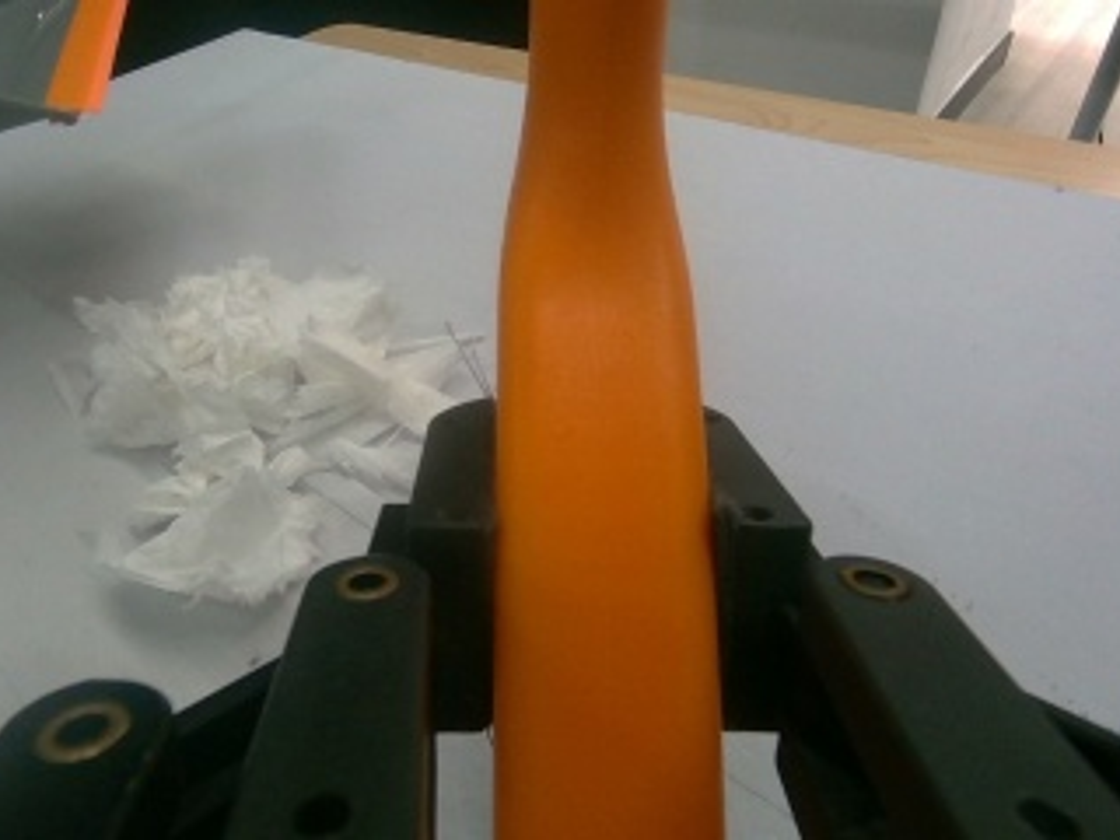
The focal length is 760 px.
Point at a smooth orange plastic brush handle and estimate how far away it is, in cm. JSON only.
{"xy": [607, 638], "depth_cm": 7.5}
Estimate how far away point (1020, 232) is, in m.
0.297
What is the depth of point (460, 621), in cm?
7.9
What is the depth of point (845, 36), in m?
1.462
